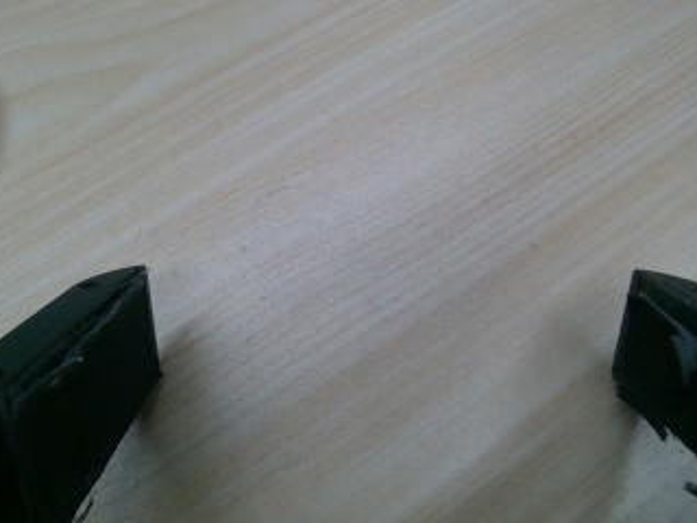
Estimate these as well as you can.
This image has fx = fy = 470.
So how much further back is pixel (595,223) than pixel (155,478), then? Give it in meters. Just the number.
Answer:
0.024
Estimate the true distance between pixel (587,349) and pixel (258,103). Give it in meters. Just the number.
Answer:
0.102
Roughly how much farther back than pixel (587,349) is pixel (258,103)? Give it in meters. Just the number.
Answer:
0.029
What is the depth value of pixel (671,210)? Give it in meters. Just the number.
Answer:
0.115
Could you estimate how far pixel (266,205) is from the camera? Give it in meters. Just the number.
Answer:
0.115
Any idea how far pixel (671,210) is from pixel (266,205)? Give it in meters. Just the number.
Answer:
0.098
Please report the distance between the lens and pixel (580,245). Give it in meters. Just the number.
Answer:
0.111
